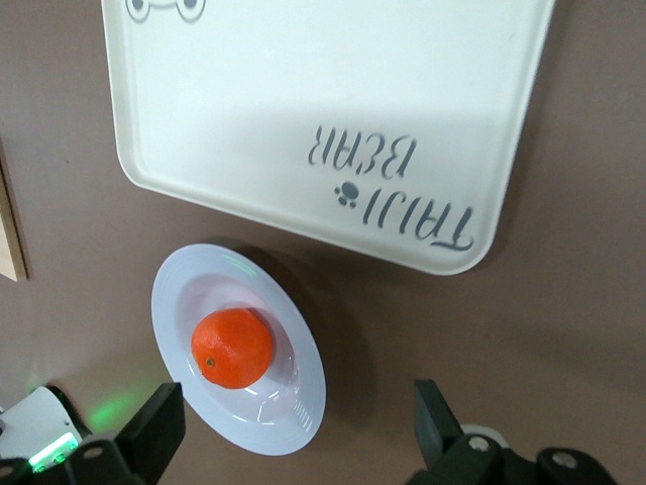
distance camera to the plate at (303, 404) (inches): 13.6
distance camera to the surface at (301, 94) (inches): 11.4
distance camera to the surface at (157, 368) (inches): 20.1
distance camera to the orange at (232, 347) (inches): 13.3
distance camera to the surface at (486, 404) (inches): 11.2
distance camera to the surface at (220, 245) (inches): 15.1
